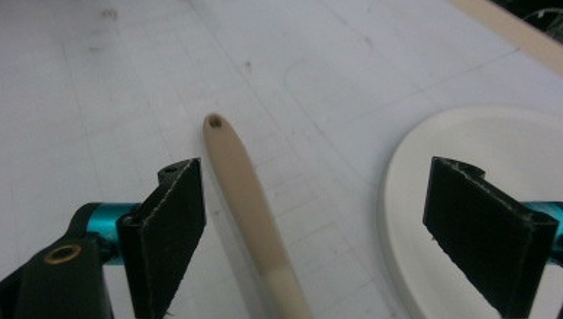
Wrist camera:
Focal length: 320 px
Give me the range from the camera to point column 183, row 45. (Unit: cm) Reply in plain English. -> The distance between the lens and point column 183, row 45 is 28.8 cm.
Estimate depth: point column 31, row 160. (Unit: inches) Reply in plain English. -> The estimated depth of point column 31, row 160 from the camera is 8.3 in.
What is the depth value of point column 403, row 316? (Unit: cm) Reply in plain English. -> The camera is separated from point column 403, row 316 by 16.2 cm.
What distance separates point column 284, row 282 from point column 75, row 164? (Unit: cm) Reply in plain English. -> Point column 284, row 282 and point column 75, row 164 are 15.9 cm apart.
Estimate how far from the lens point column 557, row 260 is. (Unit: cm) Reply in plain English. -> From where the picture was taken, point column 557, row 260 is about 6.4 cm away.
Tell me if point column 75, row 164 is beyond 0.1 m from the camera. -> yep
